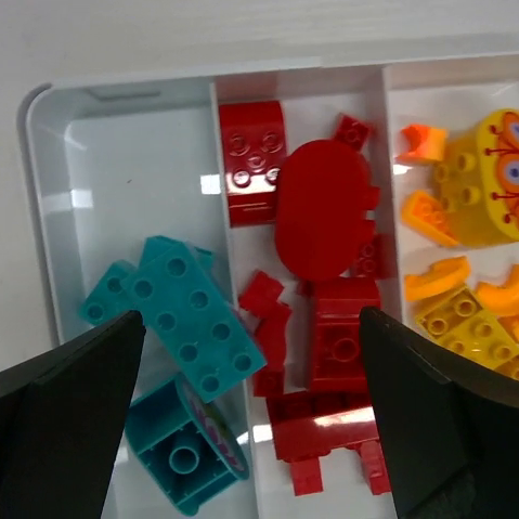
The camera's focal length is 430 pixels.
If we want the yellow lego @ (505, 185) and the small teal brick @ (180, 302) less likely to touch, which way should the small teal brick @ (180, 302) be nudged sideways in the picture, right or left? left
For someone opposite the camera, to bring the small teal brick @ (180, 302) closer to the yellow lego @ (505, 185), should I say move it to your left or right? left
